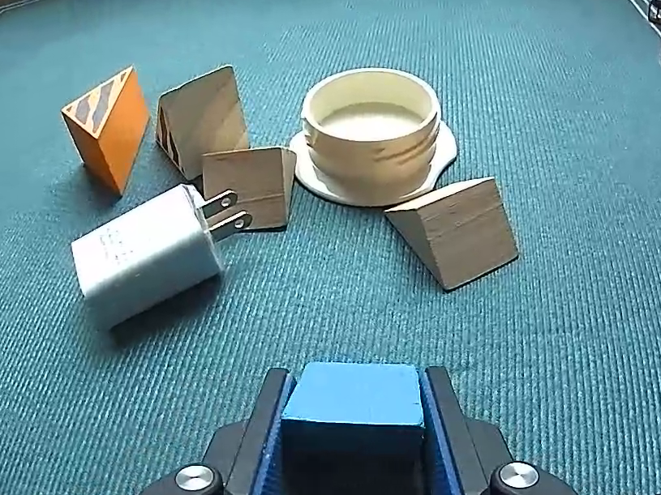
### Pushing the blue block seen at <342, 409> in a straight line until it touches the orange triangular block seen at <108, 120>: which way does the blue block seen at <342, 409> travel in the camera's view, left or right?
Left.

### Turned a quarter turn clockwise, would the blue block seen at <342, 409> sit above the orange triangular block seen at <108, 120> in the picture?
No.

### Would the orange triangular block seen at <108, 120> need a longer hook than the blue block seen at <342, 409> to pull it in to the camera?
Yes.

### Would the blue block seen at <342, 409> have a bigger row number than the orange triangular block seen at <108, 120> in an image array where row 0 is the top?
Yes.

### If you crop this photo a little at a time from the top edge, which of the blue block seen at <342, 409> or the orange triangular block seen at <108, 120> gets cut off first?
The orange triangular block.

